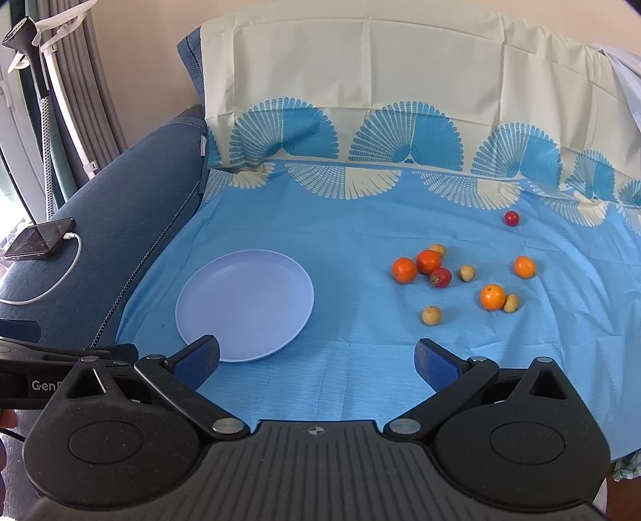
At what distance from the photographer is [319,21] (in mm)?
476

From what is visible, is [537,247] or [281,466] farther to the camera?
[537,247]

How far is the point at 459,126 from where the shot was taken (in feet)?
1.864

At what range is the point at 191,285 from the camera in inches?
16.42

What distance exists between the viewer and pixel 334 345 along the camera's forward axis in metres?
0.360

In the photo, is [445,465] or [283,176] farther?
[283,176]

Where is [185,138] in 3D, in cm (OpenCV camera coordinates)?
(-29.8, -29.5, 58.8)

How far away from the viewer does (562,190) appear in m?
0.552

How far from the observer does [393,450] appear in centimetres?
4.9

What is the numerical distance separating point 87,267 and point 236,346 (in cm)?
23.9

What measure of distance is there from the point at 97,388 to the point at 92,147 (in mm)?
1038

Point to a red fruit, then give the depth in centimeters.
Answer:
(441, 277), 40.1 centimeters

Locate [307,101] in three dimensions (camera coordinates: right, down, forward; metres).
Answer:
(-0.021, -0.362, 0.579)

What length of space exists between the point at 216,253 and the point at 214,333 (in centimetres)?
16.4

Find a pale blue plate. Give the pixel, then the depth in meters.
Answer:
[208,297], 0.413 meters

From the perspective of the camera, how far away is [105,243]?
0.364 meters

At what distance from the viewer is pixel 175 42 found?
2.024 feet

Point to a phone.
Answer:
(40, 237)

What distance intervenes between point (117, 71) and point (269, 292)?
3.145ft
